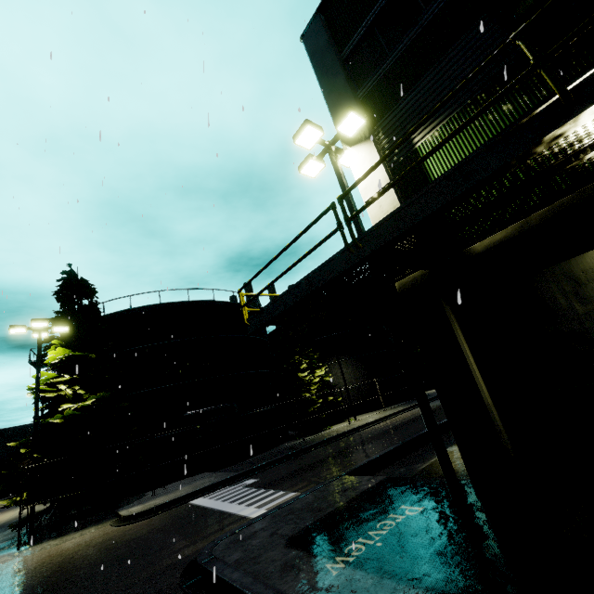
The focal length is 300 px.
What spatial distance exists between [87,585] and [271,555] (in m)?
5.43

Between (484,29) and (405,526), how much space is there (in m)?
10.4

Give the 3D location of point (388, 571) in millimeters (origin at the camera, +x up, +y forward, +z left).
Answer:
(-4199, 4547, -1400)

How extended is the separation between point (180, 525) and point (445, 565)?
9.57m

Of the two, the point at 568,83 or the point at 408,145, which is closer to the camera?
the point at 568,83

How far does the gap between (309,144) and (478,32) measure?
4470mm

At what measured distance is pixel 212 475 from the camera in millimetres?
17172

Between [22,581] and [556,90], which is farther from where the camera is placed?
[22,581]

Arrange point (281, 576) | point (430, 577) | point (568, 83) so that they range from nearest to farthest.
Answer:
point (568, 83) < point (430, 577) < point (281, 576)

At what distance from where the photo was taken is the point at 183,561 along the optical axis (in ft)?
24.3

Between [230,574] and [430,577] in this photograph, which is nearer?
[430,577]

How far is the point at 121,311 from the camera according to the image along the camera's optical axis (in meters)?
22.1

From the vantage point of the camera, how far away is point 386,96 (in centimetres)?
827

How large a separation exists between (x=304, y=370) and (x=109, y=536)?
2209 cm

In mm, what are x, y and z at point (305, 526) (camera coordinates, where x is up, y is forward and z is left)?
(-5357, 6926, -206)

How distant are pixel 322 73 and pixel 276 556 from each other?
527 inches

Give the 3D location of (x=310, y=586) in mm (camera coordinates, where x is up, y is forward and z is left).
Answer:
(-4555, 4680, -212)

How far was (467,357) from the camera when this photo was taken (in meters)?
6.33

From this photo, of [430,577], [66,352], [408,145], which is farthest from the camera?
[66,352]

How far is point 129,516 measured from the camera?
12.7 meters

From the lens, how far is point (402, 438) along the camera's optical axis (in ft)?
49.8

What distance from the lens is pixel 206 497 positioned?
13.4 m

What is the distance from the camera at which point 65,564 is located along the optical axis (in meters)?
9.45
